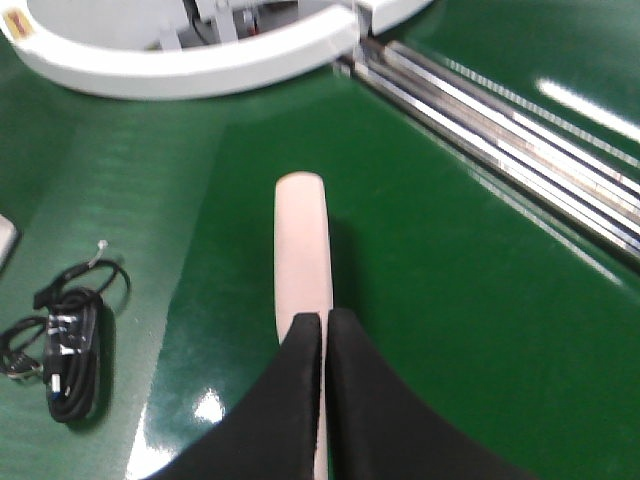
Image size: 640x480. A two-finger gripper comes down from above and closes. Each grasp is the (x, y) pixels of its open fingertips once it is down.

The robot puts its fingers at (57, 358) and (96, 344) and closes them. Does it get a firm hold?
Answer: No

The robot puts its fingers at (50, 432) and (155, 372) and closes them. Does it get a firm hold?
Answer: No

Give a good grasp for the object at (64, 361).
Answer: [[36, 358], [119, 319]]

